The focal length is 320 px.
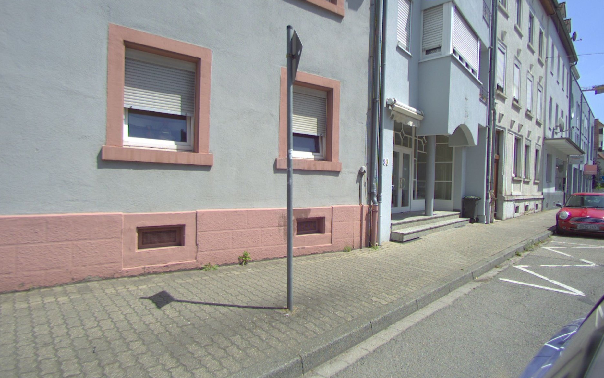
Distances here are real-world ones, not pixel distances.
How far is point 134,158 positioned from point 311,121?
3.22 meters

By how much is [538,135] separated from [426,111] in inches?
525

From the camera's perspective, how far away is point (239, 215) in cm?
518

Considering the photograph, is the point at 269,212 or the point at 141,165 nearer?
the point at 141,165

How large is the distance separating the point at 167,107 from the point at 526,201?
57.4ft

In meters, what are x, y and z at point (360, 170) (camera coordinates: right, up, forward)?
(1.21, 0.36, 6.72)

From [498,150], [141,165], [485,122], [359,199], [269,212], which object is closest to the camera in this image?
[141,165]

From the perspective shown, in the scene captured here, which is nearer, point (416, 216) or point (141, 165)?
point (141, 165)

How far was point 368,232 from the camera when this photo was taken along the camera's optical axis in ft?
22.4

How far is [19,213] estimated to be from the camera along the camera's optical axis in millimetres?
3653

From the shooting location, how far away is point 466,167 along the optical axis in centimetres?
1229

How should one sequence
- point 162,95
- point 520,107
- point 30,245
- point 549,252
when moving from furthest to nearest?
point 520,107, point 549,252, point 162,95, point 30,245

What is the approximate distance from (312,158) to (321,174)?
0.38m

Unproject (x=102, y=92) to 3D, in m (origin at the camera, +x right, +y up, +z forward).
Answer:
(-2.59, 1.20, 4.11)

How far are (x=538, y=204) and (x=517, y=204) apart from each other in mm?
4494

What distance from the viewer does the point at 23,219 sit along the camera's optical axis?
367cm

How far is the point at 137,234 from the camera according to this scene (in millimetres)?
4364

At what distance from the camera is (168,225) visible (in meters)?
4.60

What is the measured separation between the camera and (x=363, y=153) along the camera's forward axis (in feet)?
22.3

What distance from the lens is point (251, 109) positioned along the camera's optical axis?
5.35 metres

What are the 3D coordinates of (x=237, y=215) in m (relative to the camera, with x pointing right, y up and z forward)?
(-1.03, -0.41, 5.16)

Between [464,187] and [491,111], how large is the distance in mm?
2807

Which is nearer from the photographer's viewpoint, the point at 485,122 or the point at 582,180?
the point at 485,122
